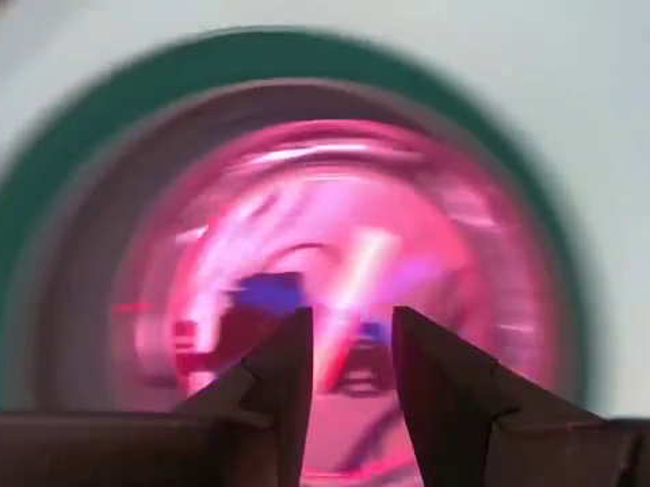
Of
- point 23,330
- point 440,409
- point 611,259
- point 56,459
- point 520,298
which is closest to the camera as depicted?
point 56,459

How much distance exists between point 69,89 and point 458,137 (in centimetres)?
16.9

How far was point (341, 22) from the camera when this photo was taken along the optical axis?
8.47 inches

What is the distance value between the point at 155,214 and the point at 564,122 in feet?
0.67

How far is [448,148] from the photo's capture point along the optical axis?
0.560ft

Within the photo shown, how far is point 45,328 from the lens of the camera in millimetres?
141

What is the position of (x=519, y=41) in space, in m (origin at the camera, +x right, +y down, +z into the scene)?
(0.100, -0.105, 0.229)

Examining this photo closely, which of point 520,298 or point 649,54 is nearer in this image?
point 520,298

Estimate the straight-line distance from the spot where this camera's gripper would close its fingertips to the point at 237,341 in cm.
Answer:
6.1

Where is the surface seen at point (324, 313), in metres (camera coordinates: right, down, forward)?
(0.000, 0.026, 0.164)

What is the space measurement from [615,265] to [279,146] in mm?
177

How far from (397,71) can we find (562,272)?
0.11 meters

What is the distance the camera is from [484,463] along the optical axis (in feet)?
0.20

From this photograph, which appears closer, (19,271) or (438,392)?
(438,392)

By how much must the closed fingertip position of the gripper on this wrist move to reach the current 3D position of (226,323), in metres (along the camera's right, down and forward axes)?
(-0.041, 0.009, 0.045)

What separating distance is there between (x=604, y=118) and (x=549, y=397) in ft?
0.72

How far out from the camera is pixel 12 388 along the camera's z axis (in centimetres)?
13.8

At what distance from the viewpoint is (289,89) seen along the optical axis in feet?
0.53

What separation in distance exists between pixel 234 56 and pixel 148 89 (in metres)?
0.04

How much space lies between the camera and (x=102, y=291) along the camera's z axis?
14.5 cm

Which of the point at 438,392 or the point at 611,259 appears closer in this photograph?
the point at 438,392

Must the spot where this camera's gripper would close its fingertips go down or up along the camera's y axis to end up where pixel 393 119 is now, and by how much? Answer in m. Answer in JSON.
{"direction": "up", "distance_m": 0.067}

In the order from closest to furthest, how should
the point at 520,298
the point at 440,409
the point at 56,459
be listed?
the point at 56,459 < the point at 440,409 < the point at 520,298

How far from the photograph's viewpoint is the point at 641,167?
0.23m

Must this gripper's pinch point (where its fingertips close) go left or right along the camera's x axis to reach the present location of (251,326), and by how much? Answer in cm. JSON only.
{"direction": "left", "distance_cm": 3.3}

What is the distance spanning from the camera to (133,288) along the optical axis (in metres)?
0.15

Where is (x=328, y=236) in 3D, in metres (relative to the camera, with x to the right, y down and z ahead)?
(0.001, -0.003, 0.166)
